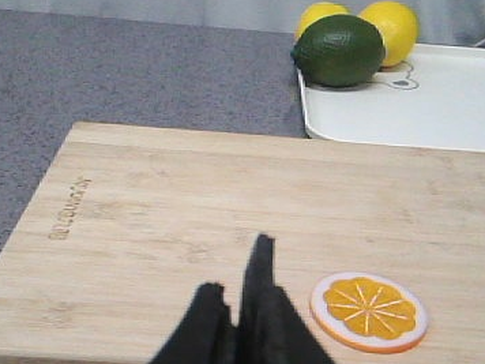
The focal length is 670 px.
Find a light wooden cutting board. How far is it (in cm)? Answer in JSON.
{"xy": [142, 214], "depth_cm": 39.9}
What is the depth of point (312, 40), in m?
0.618
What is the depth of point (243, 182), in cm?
44.3
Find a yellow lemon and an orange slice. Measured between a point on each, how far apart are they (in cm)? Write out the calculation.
Yellow lemon: at (397, 21), depth ≈ 66.7 cm
Orange slice: at (369, 312), depth ≈ 33.1 cm
Difference in the image plane ≈ 24.1 cm
Depth difference = 66.7 - 33.1 = 33.6 cm
Straight-line distance = √(difference in the image plane² + depth difference²) = √(24.1² + 33.6²) = 41.3 cm
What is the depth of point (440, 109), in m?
0.614
